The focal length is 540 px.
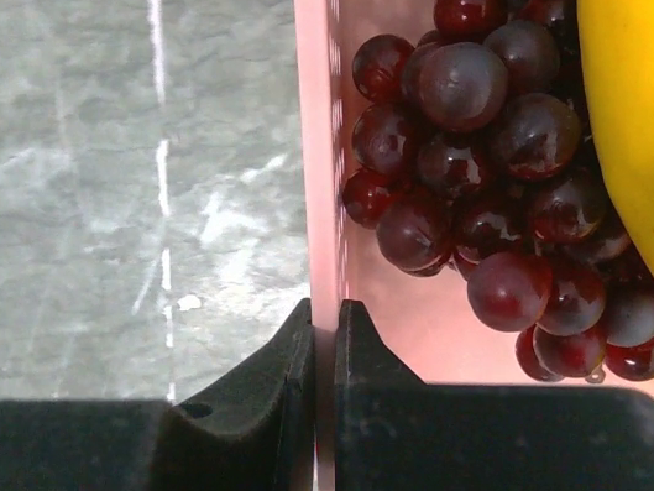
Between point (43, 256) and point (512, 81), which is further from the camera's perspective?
point (43, 256)

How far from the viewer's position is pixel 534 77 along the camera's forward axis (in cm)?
12.9

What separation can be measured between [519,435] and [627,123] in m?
0.097

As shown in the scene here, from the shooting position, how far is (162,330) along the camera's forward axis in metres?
0.218

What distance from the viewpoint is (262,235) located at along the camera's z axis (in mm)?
204

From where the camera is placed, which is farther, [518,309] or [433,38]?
[433,38]

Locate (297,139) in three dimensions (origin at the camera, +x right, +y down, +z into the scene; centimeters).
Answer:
(-1.1, -3.8, 19.3)

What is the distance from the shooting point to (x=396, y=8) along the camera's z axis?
16.7 centimetres

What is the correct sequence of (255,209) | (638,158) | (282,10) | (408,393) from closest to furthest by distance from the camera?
(408,393), (638,158), (282,10), (255,209)

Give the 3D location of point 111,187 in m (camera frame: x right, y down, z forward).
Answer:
(-0.079, -0.021, 0.201)

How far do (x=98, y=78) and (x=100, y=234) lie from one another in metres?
0.057

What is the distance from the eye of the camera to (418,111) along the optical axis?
5.62 inches

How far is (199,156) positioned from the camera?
0.196 meters

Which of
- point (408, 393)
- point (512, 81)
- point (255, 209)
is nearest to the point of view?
point (408, 393)

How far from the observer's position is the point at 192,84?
189mm

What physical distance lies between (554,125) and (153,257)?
15.0cm

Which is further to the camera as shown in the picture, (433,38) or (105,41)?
(105,41)

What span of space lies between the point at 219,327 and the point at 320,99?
13.1 cm

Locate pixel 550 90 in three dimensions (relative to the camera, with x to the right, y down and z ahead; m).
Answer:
(0.057, -0.039, 0.134)

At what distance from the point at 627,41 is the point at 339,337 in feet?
0.269

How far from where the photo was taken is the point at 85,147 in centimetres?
19.7

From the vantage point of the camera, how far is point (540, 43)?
12.7 centimetres

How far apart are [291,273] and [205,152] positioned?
2.16 inches
